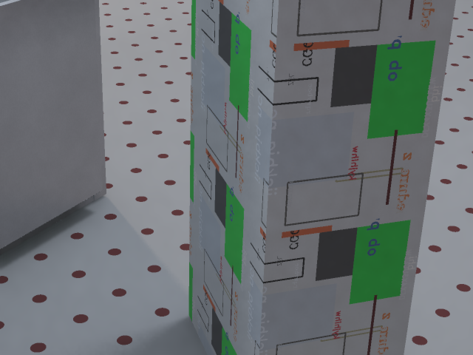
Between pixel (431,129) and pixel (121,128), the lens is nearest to pixel (431,129).
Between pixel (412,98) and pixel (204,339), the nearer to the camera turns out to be pixel (412,98).
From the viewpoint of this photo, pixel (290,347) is 32cm away.
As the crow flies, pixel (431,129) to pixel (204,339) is 16cm.
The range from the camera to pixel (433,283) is 45cm.
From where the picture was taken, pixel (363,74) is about 28cm away.
